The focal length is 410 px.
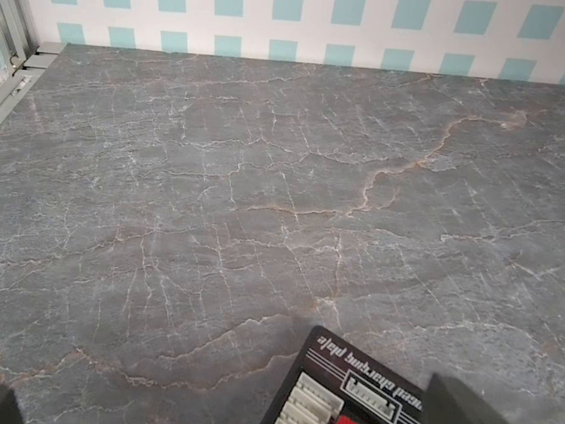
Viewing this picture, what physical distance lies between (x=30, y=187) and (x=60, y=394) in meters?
0.14

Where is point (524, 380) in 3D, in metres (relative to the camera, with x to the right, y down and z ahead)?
(0.115, 0.076, 0.228)

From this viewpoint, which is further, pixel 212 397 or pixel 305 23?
pixel 305 23

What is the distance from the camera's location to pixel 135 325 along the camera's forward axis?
0.21 metres

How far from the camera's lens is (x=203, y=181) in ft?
0.95

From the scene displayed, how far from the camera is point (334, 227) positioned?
10.93 inches

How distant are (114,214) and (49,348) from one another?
0.09m

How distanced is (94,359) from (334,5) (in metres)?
0.37

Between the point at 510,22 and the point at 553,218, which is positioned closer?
the point at 553,218

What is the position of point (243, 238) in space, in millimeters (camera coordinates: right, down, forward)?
(-26, 15, 261)

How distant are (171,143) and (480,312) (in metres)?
0.23

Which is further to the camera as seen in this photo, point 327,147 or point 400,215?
point 327,147

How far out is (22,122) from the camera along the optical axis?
12.15 inches

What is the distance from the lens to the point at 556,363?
237 mm

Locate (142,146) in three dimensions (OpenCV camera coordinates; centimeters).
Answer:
(-11.1, -4.9, 30.6)

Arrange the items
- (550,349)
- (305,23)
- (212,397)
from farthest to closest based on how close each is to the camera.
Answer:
(305,23) > (550,349) > (212,397)

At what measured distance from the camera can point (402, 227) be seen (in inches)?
11.21

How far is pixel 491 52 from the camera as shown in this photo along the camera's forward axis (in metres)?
0.45

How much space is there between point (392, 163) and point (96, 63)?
29.0 cm

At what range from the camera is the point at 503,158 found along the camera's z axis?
344 millimetres

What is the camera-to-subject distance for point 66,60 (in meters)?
0.37

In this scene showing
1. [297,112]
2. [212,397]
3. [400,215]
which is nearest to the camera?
[212,397]

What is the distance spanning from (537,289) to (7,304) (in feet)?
0.99
